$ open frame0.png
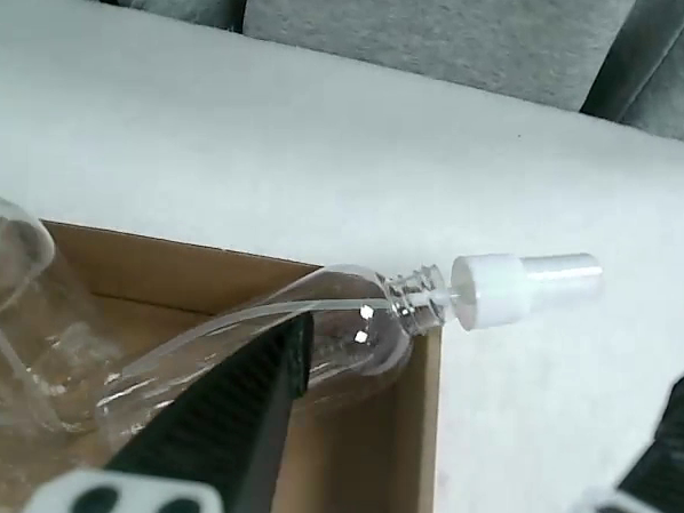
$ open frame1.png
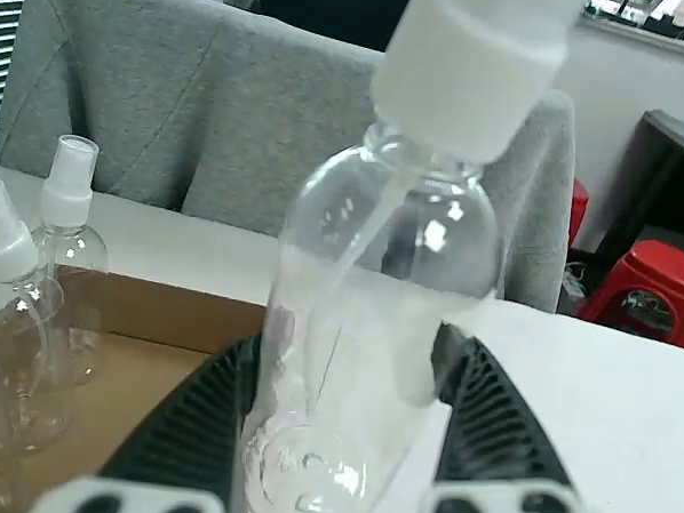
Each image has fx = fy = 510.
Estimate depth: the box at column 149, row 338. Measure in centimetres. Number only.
35.5
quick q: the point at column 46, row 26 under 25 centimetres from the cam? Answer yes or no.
No.
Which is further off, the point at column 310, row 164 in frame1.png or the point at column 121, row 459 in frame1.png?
point at column 310, row 164 in frame1.png
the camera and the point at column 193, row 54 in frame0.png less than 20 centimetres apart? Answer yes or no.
No.
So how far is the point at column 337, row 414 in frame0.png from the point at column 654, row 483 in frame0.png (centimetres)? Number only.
13.6
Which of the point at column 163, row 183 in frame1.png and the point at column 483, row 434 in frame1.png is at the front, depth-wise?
point at column 483, row 434 in frame1.png
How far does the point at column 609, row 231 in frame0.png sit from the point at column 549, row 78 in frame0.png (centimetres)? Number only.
12.7
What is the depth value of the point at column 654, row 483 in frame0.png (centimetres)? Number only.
7.7
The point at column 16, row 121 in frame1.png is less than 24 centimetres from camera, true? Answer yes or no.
No.
